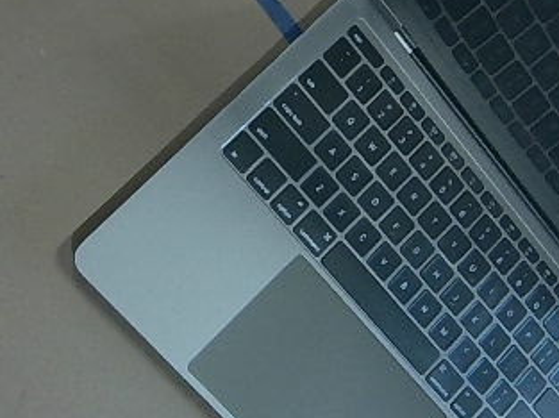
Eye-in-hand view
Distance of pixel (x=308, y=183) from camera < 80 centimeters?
Yes
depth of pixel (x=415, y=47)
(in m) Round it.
Approx. 0.46 meters
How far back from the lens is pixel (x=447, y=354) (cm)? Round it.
Approx. 49 centimeters
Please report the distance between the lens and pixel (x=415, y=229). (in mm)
Approx. 472 millimeters
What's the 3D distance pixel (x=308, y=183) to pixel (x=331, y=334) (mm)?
Approx. 85 millimeters
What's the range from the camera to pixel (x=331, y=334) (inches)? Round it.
Approx. 18 inches
